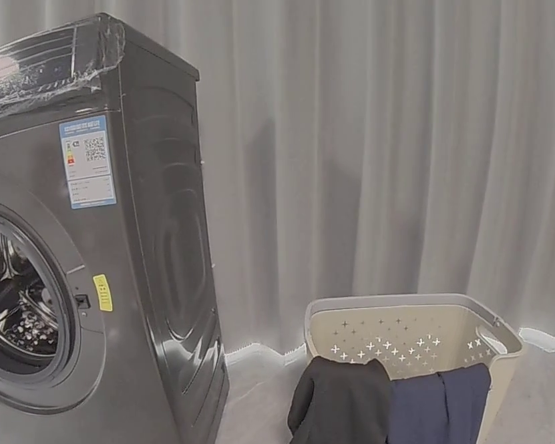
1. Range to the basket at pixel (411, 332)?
About 70.1 cm
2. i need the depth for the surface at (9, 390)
About 52.8 cm
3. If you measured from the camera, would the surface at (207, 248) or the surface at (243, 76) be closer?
The surface at (207, 248)
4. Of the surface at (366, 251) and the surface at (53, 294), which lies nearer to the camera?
The surface at (53, 294)
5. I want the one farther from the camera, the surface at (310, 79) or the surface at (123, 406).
The surface at (310, 79)
